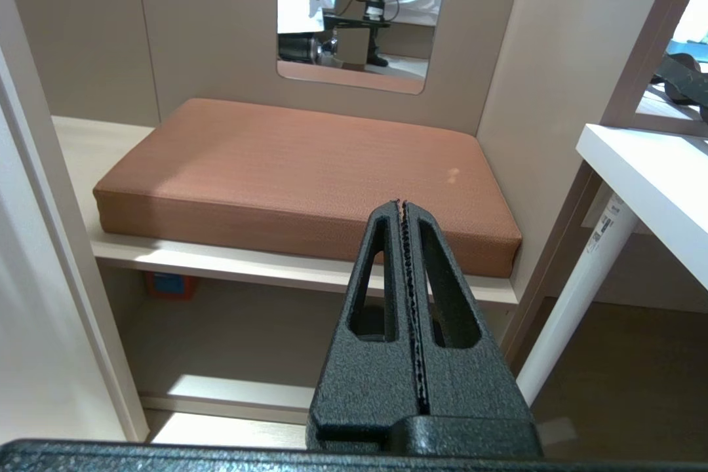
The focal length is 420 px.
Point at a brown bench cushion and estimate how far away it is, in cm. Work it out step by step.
Pixel: (305, 164)
Opposite edges: (118, 161), (507, 206)
Span in pixels = √((507 − 118)² + (206 − 161)²) = 392 px
Physical span ≈ 64.5 cm
Distance = focal length × physical span ÷ span in pixels = 420 × 64.5 ÷ 392 = 69.1 cm
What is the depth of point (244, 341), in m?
0.93
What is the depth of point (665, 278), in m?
1.19
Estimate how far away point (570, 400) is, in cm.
101.1
